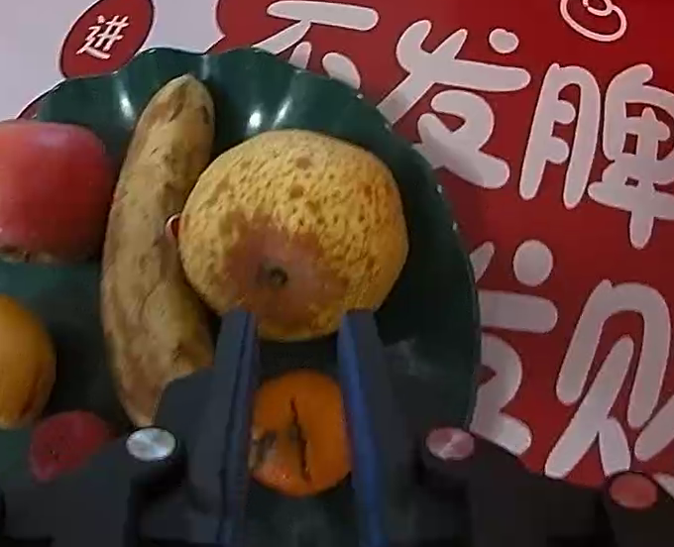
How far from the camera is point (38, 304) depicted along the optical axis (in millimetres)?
238

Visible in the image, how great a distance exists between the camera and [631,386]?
0.197 m

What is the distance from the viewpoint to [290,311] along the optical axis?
7.16 inches

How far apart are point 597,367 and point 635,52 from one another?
0.453 ft

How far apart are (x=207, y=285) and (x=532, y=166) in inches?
5.23

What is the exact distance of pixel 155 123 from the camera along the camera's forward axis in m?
0.217

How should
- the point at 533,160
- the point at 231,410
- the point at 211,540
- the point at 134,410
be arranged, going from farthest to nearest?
the point at 533,160 → the point at 134,410 → the point at 231,410 → the point at 211,540

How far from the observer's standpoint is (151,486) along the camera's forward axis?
77 millimetres

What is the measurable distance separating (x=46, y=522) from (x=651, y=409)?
19.5 cm

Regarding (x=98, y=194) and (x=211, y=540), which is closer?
(x=211, y=540)

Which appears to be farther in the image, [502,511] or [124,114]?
[124,114]

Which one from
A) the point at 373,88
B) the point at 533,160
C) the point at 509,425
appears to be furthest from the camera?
the point at 373,88

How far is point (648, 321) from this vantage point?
0.202 meters

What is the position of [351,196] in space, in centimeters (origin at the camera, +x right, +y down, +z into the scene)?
(0.4, -2.2, 17.2)

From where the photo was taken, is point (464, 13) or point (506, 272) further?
point (464, 13)

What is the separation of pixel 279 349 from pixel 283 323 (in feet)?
0.090

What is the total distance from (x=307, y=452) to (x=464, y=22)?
0.636ft

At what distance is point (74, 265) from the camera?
0.240 meters

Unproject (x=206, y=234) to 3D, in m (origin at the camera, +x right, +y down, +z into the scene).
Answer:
(-0.038, -0.011, 0.174)

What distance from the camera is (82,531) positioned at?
65 millimetres

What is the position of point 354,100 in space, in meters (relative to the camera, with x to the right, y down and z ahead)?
(0.007, -0.064, 0.219)

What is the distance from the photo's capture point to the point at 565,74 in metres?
0.235
